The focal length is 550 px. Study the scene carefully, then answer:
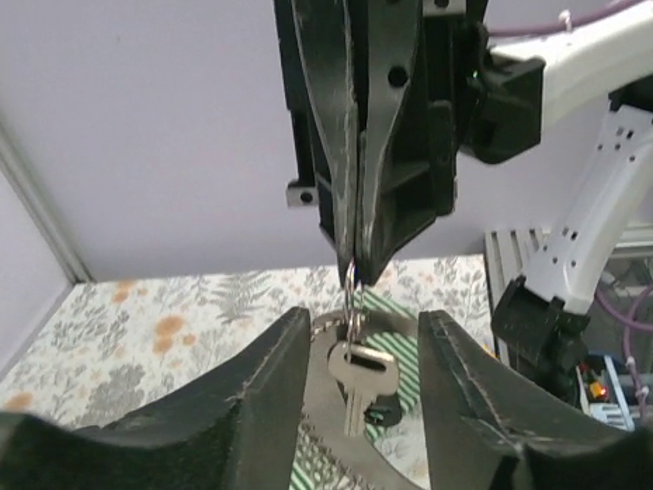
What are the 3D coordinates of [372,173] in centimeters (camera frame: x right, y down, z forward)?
(1.6, -2.4, 18.7)

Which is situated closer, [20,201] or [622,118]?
[622,118]

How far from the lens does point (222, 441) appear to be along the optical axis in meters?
0.066

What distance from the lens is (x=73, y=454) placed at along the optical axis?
0.133 feet

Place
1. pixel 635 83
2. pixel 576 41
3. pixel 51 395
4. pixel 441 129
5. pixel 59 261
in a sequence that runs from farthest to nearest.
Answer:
pixel 59 261 > pixel 51 395 > pixel 635 83 > pixel 576 41 > pixel 441 129

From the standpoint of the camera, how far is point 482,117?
31.9cm

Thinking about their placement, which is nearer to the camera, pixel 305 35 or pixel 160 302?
pixel 305 35

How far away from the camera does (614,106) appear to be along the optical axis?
485 mm

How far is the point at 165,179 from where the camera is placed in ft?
2.955

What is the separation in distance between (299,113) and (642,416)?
53.1 cm

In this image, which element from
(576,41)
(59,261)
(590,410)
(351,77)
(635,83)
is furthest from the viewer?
(59,261)

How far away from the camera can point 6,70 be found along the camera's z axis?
0.831 metres

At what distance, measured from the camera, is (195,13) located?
742mm

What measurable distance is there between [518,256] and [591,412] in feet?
0.956

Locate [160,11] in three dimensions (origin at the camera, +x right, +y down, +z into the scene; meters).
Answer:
(-0.219, -0.310, 0.748)

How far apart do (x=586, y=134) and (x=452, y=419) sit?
77.8cm

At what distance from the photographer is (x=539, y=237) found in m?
0.839

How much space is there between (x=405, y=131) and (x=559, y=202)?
68.6cm

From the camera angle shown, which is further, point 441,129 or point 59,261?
point 59,261

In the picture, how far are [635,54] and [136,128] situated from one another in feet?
2.285

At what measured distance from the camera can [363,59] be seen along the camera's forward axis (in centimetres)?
20.9

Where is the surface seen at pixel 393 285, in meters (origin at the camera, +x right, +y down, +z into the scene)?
(0.103, 0.062, 0.824)

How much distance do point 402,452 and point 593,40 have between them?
0.443 meters
